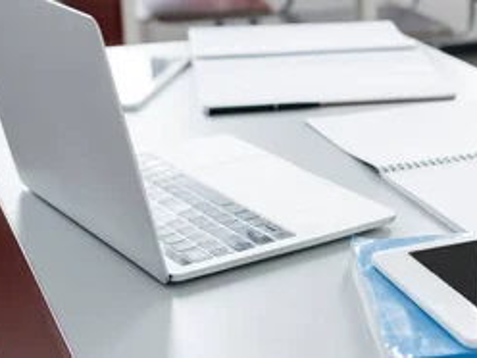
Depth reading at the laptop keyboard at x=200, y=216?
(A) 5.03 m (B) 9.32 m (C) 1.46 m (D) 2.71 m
(C)
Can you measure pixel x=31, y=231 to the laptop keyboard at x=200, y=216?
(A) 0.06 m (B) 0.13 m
(B)
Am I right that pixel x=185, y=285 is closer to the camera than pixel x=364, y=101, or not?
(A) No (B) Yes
(B)
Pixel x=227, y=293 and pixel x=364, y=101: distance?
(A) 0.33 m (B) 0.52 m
(B)
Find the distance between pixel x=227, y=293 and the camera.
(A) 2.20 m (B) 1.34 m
(B)
